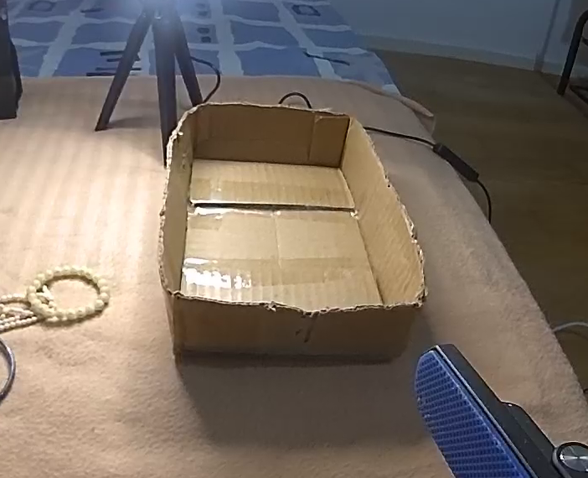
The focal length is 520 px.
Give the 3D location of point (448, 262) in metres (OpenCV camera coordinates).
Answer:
(0.142, 0.023, 0.458)

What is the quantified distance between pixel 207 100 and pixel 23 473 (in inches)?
19.66

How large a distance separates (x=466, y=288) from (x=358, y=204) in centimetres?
12.6

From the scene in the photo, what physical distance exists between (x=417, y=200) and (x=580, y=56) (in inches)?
77.51

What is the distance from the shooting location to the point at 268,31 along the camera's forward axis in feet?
2.99

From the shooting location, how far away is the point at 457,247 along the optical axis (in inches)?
18.78

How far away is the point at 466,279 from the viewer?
0.45 metres

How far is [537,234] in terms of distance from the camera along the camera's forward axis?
108.3cm

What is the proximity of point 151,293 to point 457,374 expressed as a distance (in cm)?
31.1

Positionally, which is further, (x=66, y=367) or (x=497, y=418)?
(x=66, y=367)

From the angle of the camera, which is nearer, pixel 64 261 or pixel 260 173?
pixel 64 261

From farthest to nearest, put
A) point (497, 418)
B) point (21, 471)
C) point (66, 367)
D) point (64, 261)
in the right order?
point (64, 261), point (66, 367), point (21, 471), point (497, 418)

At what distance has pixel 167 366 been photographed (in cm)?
33.0

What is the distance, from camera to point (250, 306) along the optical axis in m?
0.29

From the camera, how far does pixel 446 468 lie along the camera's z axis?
30.0 cm

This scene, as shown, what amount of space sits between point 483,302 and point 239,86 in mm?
428

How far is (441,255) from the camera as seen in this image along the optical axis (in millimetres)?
465

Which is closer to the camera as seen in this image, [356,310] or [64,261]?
[356,310]

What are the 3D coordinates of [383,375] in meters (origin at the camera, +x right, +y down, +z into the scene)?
(0.065, 0.096, 0.354)

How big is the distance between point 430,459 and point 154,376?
0.19 meters

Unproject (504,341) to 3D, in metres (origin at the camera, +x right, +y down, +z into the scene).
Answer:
(0.175, 0.085, 0.394)

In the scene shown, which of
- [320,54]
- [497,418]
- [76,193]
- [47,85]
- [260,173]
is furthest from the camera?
[320,54]

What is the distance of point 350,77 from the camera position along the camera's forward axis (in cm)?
78.1
